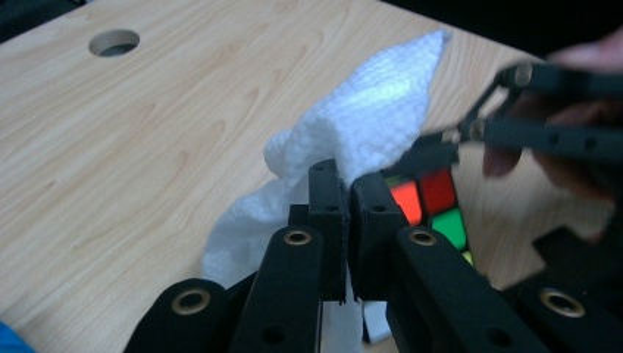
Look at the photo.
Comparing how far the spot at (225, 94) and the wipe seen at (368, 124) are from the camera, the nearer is the wipe seen at (368, 124).
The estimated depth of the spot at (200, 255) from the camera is 20.7 centimetres.
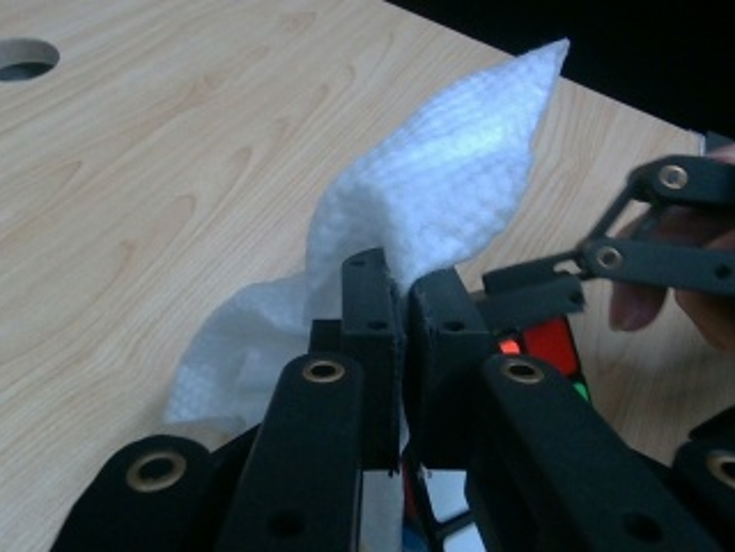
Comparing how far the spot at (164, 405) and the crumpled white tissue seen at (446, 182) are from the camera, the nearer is the crumpled white tissue seen at (446, 182).
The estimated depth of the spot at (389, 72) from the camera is 36.1 centimetres.
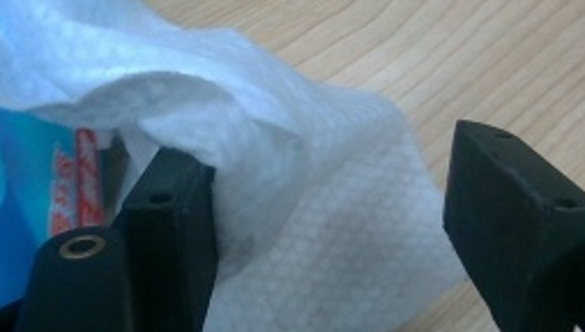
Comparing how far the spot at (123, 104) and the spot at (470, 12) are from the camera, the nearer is the spot at (123, 104).
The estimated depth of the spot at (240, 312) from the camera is 10.1 centimetres.
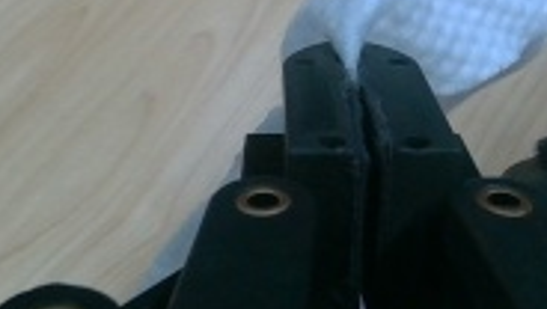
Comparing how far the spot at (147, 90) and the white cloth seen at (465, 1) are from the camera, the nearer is the white cloth seen at (465, 1).
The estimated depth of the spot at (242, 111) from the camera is 28.3 centimetres.
